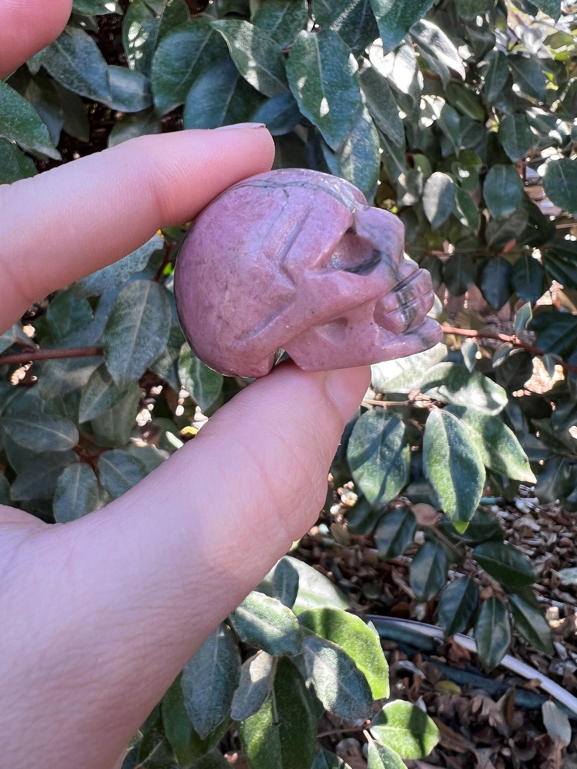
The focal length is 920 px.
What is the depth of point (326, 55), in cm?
18.4
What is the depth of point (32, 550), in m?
0.15
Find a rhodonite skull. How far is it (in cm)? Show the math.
Location: (299, 277)
Opposite edges: (177, 263), (431, 294)
Apparent size = √((431 − 177)² + (294 − 263)²) = 256 px
Physical size ≈ 4.8 cm
Depth = focal length × physical size / apparent size = 920 × 4.8 / 256 = 17.2 cm
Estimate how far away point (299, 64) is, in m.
0.18
